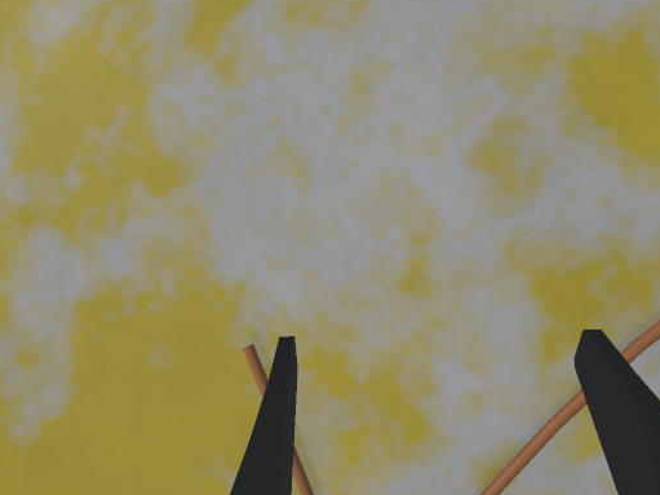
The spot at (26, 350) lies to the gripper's left.
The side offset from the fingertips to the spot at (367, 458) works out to 1 cm to the left.
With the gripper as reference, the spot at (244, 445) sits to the left.
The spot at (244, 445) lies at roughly 22 cm from the camera.
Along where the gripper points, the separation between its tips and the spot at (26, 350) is 9 cm.
